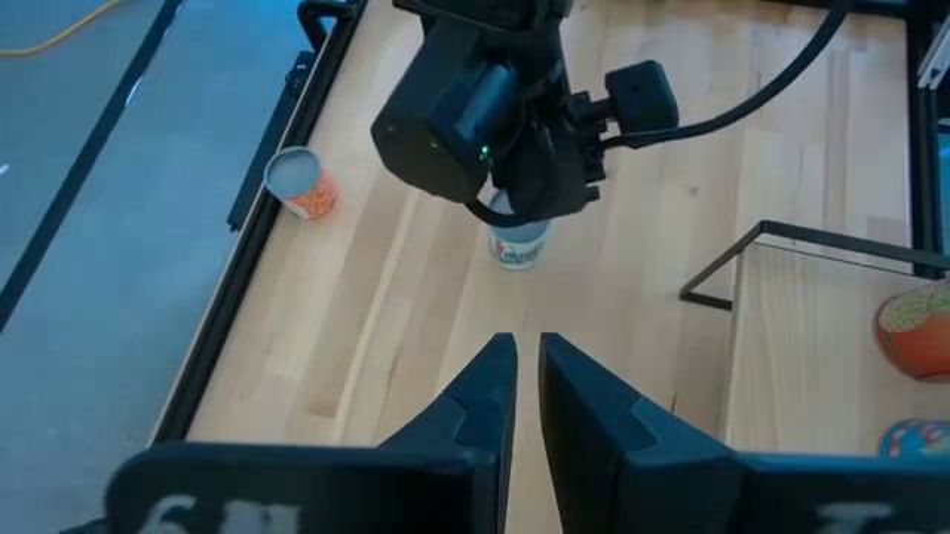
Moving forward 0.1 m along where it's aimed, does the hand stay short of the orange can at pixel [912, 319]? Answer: yes
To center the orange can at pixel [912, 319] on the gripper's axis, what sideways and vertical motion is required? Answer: right 28.2 cm, down 8.5 cm
